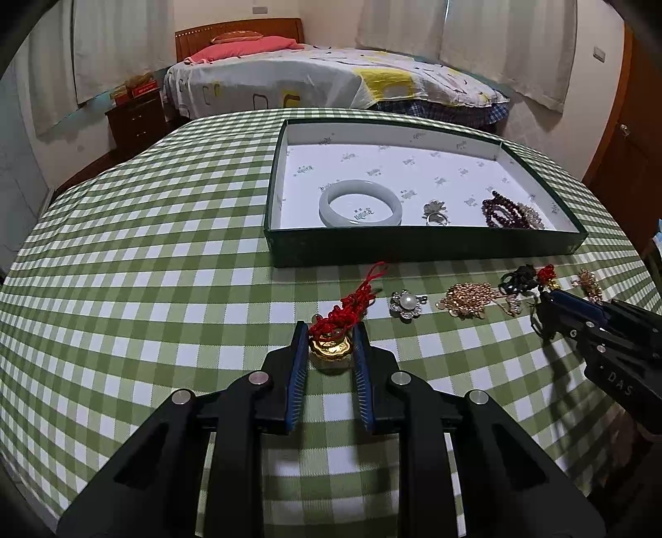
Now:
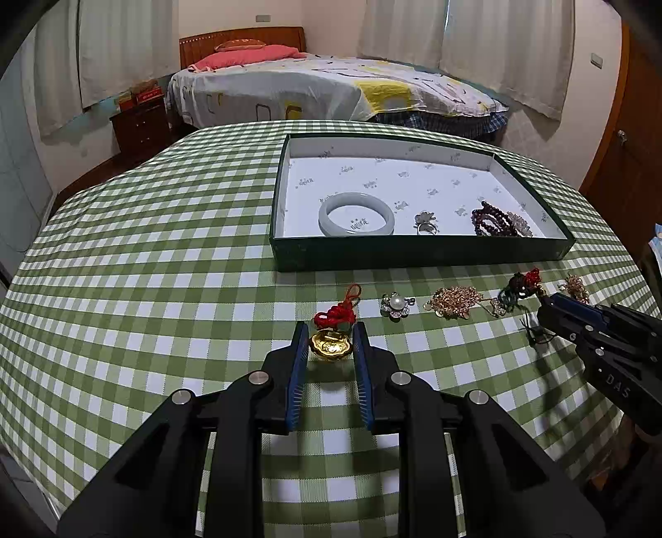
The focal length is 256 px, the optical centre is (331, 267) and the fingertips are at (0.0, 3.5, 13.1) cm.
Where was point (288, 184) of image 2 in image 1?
[286, 172]
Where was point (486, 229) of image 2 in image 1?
[498, 221]
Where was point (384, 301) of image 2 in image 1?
[393, 300]
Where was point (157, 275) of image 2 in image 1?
[144, 273]
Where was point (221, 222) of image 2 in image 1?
[213, 214]
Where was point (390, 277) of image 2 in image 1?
[399, 272]
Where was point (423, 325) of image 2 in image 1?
[437, 326]
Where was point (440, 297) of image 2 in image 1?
[454, 294]
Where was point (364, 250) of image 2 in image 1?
[370, 242]
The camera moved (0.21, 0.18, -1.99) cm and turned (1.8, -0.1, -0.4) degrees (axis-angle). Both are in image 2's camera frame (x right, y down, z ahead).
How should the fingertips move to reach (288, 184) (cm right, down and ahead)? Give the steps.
Same point in image 1: (286, 172)
Lens distortion: small
Corrected for the turn = (286, 172) rotated by (-1.8, 0.1, 0.4) degrees = (288, 181)
Shift in y = 181 - 184 = -3 px, too small to triangulate
Depth by eye ≈ 27.2 cm
Right of the camera ≈ -4.8 cm
Down from the camera ≈ -9.2 cm
Offset = (right, down, depth) - fingertips = (-4.8, -9.2, 27.2) - (0.0, 3.5, 13.1) = (-4.8, -12.7, 14.1) cm
Is that point where the fingertips would close? no
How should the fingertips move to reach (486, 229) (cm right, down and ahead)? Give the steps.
Same point in image 1: (498, 221)
Lens distortion: too large to triangulate
Depth by eye ≈ 23.7 cm
Right of the camera ≈ 16.8 cm
Down from the camera ≈ -4.0 cm
Offset = (right, down, depth) - fingertips = (16.8, -4.0, 23.7) - (0.0, 3.5, 13.1) = (16.8, -7.5, 10.6) cm
Is that point where the fingertips would close? no
